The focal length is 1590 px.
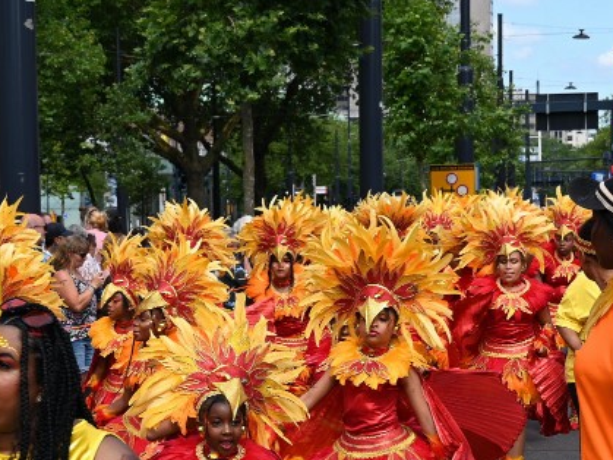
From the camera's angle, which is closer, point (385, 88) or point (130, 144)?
point (385, 88)

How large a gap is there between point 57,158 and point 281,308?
118 ft

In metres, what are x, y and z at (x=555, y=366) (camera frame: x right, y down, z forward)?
(1.80, 0.99, 11.52)

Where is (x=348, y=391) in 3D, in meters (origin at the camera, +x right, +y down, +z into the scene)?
(0.21, 0.78, 7.67)

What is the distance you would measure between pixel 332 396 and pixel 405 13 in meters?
25.0

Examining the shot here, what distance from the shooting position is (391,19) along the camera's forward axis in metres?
32.2

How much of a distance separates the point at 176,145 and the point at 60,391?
52812 mm

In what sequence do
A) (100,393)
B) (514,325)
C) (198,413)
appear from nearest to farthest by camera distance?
(198,413) → (100,393) → (514,325)

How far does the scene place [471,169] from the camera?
26.7m

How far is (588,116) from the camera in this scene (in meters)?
59.1

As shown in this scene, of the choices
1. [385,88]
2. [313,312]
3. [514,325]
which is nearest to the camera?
[313,312]

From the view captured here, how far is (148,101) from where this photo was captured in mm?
47317

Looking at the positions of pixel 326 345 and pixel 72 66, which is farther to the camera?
pixel 72 66

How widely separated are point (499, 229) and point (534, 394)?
1.34m

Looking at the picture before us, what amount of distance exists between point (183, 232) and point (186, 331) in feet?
20.1

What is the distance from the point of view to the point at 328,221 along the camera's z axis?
37.9 feet

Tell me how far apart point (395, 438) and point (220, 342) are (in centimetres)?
167

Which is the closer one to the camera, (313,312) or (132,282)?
(313,312)

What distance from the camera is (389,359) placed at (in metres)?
7.59

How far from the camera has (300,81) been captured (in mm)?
19351

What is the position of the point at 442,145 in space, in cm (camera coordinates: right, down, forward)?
(295, -181, 3477)

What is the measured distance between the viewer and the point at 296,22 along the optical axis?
1737 cm

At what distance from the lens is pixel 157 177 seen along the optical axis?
54817 millimetres
